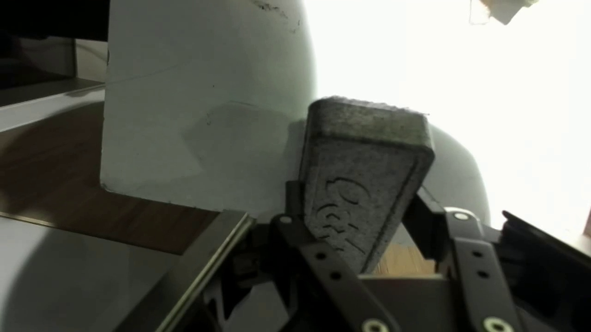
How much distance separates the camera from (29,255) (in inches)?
14.74

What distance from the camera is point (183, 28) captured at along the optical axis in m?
0.204

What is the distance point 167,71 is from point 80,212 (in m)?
0.349

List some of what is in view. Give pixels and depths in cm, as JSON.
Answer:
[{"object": "partly hidden eraser", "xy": [363, 180], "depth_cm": 13.9}]

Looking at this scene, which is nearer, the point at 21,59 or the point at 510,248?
the point at 510,248

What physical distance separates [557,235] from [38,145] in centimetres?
76.9

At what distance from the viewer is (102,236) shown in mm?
423

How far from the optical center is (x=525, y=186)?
19.1 cm

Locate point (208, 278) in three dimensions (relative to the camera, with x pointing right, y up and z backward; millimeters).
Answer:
(-23, -30, -91)

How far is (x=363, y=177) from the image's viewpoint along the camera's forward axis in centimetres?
13.8

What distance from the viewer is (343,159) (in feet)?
0.437

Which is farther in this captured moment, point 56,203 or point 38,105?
point 38,105

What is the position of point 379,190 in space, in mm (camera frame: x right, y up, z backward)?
(35, -10, -141)

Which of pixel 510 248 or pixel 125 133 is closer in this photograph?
pixel 510 248

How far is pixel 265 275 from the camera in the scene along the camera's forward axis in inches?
4.73

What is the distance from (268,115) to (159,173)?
3.17 inches

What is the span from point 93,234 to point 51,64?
103.5 cm

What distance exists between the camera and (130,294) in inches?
13.64
